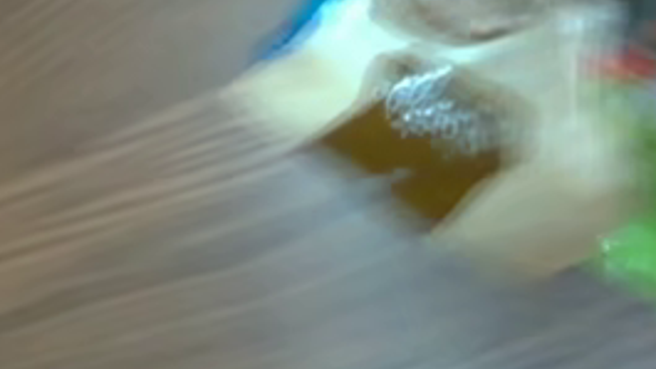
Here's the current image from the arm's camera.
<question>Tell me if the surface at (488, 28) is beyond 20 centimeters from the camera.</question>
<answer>yes</answer>
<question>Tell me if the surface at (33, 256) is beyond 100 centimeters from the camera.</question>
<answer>no</answer>
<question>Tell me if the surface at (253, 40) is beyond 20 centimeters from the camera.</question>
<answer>yes</answer>
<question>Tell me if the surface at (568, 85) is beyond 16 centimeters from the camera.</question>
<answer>yes</answer>
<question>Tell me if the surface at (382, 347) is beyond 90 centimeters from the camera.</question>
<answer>no</answer>
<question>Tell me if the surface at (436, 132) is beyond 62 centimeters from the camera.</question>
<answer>no</answer>
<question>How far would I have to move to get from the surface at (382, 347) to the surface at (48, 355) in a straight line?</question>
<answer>approximately 19.4 centimeters</answer>
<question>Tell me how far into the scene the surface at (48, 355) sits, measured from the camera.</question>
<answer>approximately 46.0 centimeters</answer>
